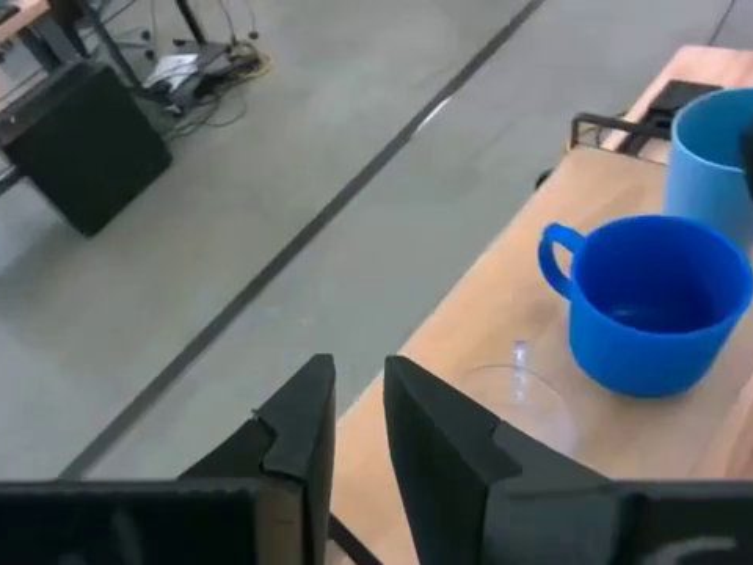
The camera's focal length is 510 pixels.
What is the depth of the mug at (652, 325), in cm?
31.5
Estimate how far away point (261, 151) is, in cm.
247.8
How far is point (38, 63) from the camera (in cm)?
276.4
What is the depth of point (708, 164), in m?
0.307
